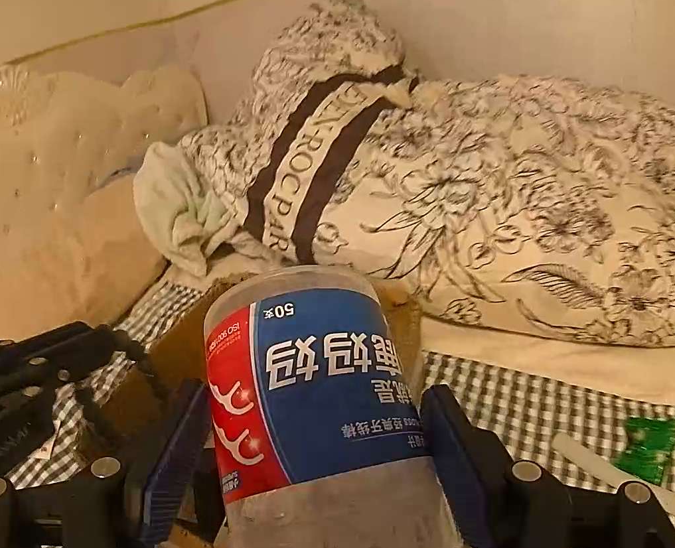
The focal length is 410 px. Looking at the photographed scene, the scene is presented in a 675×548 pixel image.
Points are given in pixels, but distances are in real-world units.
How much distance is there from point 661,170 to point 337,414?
0.730 m

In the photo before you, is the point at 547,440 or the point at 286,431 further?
the point at 547,440

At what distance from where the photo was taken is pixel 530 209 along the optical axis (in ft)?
1.575

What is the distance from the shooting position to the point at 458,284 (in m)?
0.502

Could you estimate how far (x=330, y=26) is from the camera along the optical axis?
819 mm

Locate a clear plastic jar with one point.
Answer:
[317,406]

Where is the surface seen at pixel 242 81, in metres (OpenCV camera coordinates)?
(-0.366, -0.764, 1.464)

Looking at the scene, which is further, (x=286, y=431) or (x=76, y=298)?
(x=76, y=298)

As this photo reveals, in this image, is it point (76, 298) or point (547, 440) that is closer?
point (547, 440)

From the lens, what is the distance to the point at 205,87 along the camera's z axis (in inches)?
62.22

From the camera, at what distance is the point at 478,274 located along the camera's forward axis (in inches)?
19.29

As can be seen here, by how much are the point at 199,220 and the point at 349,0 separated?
692 millimetres

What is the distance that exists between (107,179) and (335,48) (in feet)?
2.913

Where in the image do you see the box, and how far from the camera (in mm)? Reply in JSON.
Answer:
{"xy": [132, 401], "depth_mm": 325}

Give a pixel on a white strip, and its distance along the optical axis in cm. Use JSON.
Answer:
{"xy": [595, 460], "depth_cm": 33.2}

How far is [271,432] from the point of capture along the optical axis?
92 millimetres

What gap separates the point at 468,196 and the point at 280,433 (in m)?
0.480

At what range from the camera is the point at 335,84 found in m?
0.626

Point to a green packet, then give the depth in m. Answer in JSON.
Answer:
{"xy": [649, 446], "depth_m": 0.302}

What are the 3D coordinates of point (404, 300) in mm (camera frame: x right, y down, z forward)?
(62, 25, 376)

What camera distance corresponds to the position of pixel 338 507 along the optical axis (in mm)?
81
